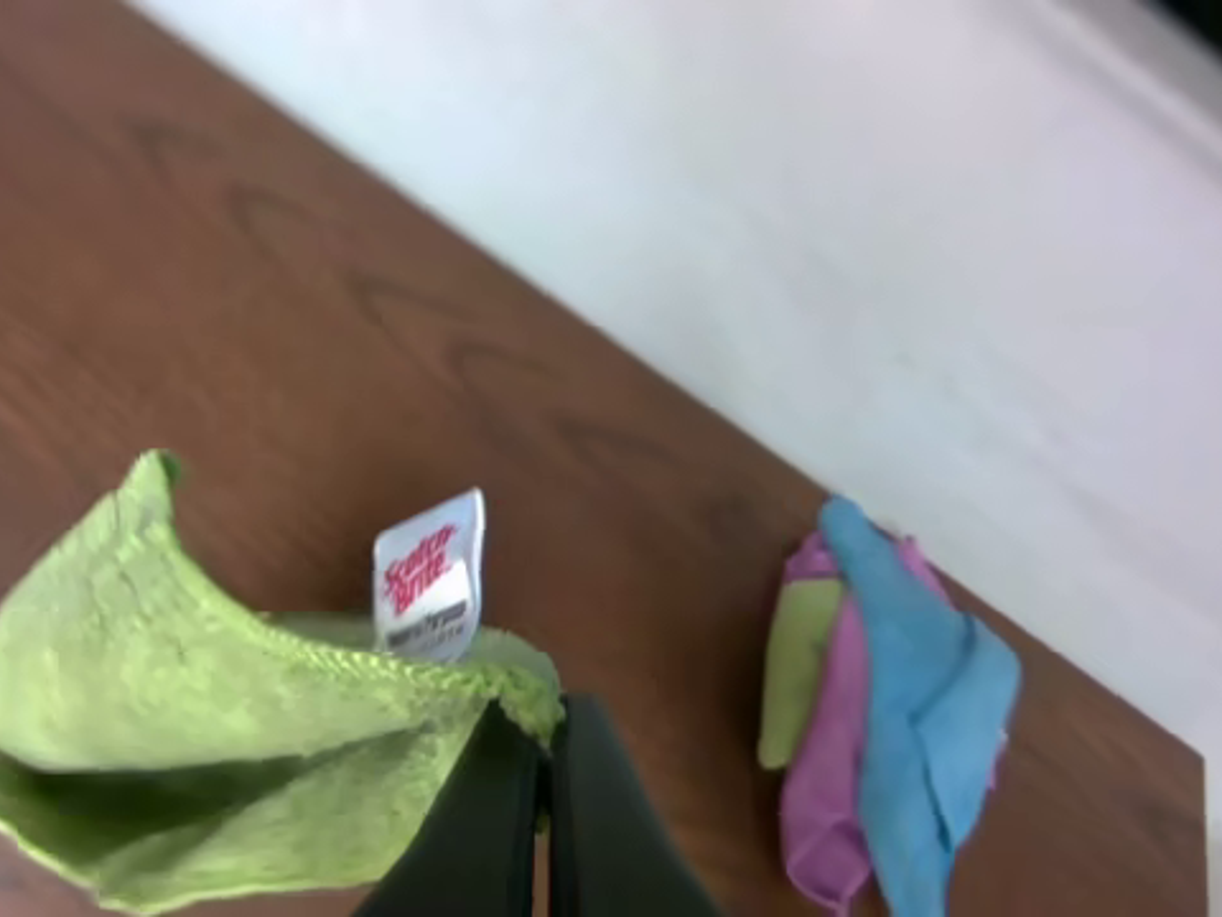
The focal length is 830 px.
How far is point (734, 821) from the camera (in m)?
0.57
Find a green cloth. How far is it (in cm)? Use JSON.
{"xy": [810, 597], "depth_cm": 61.2}
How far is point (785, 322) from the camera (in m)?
0.65
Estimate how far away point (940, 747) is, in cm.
56.6
